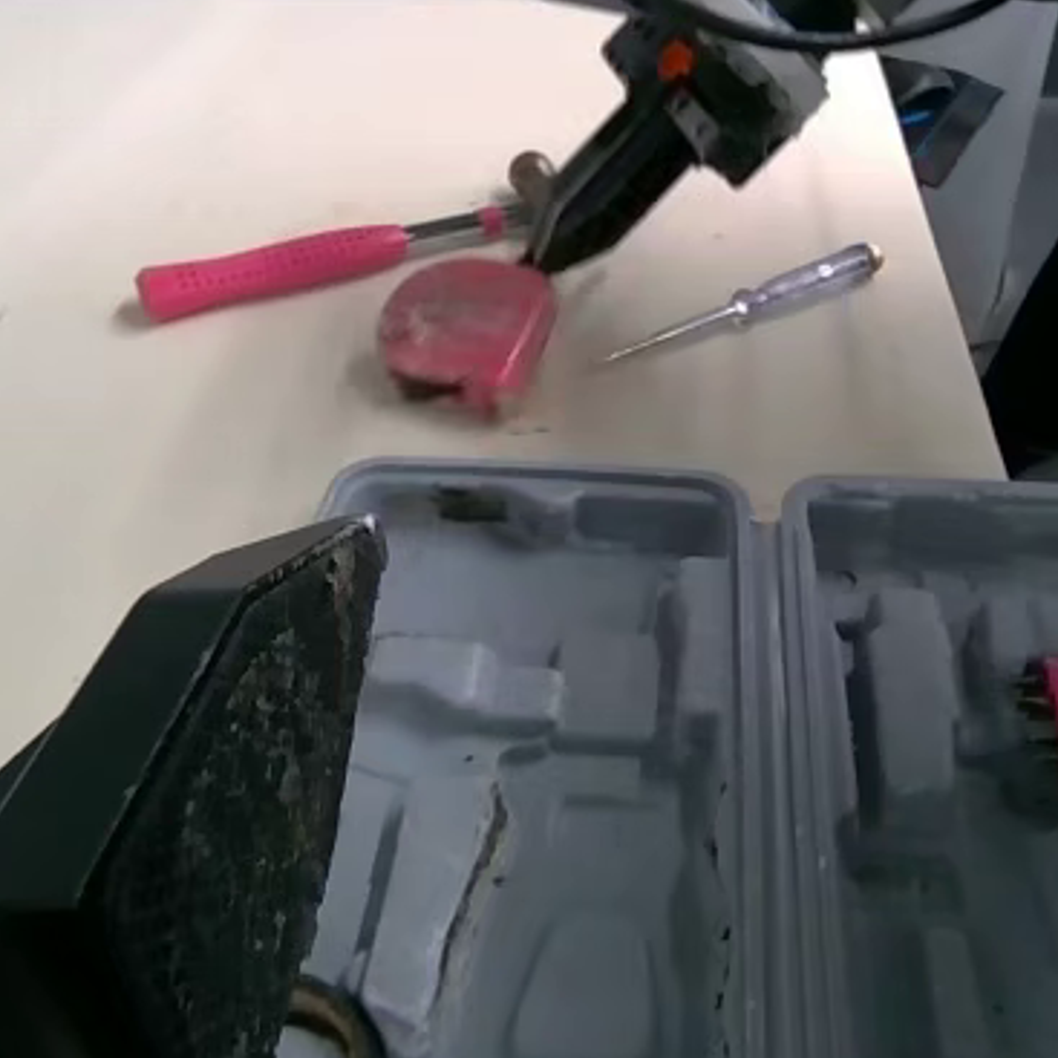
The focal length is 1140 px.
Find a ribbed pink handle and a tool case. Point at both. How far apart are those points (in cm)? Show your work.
Ribbed pink handle: at (174, 289), depth ~ 40.6 cm
Tool case: at (898, 805), depth ~ 24.7 cm
Gap in the image plane ~ 26.1 cm
Depth gap = 40.6 - 24.7 = 15.9 cm
Distance = sqrt(gap in the image plane**2 + depth gap**2) = sqrt(26.1**2 + 15.9**2) = 30.6 cm
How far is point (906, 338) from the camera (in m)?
0.409
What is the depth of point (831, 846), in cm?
23.3
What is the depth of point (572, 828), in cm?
24.3
